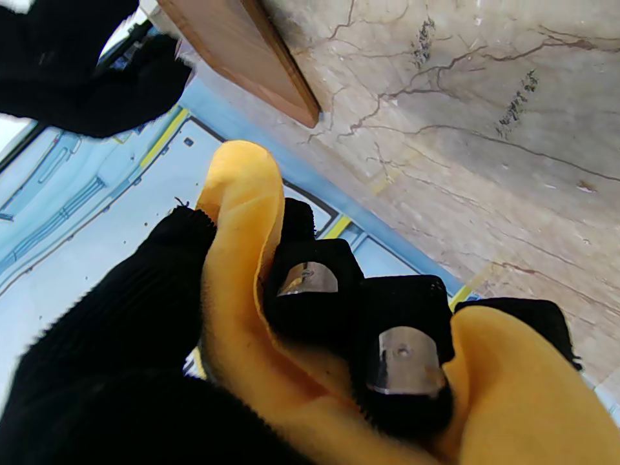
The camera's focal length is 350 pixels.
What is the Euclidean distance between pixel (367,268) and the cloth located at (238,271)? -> I'd say 43.9cm.
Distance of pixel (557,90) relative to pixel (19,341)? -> Roughly 87.6cm in a straight line.
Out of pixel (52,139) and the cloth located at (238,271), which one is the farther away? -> It's pixel (52,139).
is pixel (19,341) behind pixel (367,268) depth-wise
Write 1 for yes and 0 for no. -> 1
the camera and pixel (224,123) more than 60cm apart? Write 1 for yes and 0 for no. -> 1
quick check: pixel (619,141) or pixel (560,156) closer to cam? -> It looks like pixel (619,141) is nearer.
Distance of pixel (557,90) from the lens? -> The depth is 12.9cm.
